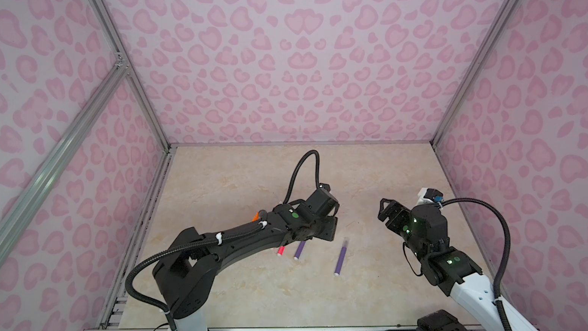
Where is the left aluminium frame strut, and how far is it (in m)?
(119, 67), 0.915 m
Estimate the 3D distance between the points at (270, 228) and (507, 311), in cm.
43.2
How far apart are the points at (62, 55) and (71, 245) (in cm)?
49.2
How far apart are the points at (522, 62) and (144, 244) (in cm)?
130.4
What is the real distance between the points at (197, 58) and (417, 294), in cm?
103.2
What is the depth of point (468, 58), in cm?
96.9
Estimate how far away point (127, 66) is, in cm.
94.3
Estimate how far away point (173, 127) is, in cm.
119.5
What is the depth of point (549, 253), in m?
0.752
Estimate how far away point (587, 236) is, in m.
0.659
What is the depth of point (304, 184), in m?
1.099
